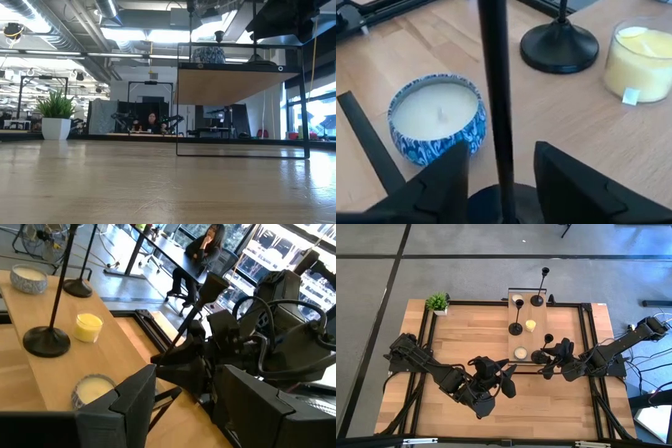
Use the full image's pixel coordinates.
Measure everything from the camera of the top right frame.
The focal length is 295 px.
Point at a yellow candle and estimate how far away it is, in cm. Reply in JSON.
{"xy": [646, 56], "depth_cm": 18.8}
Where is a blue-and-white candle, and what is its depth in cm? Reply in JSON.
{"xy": [438, 114], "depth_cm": 18.2}
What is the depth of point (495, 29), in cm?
6.1
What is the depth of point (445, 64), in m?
0.509
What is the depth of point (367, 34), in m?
0.610
